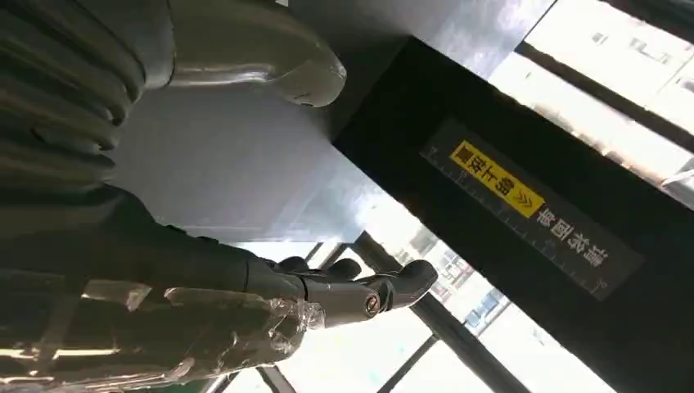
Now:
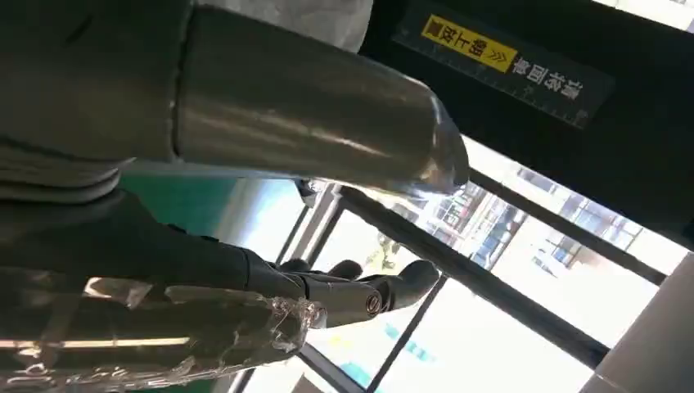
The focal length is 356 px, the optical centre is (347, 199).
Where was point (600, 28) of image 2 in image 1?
[634, 201]
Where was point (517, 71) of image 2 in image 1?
[541, 221]
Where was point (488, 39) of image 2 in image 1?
[517, 180]
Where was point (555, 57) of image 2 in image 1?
[583, 218]
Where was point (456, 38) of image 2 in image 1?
[484, 171]
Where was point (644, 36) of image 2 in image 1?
[680, 223]
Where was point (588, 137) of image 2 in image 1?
[604, 310]
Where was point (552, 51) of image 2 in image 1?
[580, 211]
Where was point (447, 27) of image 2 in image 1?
[477, 157]
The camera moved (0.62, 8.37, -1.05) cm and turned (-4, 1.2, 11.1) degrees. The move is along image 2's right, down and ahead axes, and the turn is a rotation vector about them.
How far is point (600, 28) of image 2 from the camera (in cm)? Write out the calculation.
Same point in image 1: (634, 201)
Lens distortion: small
With the camera's turn undone = (634, 201) rotated by (4, -1.2, -11.1) degrees = (617, 122)
Parallax in y = 122 - 28 = 94 px
Pixels from centre = 122 - 199 = -77 px
Depth = (focal length * move down - pixels from centre * move ahead) / parallax = (356 * 8.37 - (-77) * (-1.05)) / 94 = (2979.72 - 80.85) / 94 = 2898.87 / 94 = 30.8 cm
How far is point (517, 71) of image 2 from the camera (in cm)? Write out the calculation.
Same point in image 1: (541, 221)
Lens distortion: small
With the camera's turn undone = (541, 221) rotated by (4, -1.2, -11.1) degrees = (530, 159)
Parallax in y = 159 - 71 = 88 px
Pixels from centre = 159 - 199 = -40 px
Depth = (focal length * move down - pixels from centre * move ahead) / parallax = (356 * 8.37 - (-40) * (-1.05)) / 88 = (2979.72 - 42) / 88 = 2937.72 / 88 = 33.4 cm
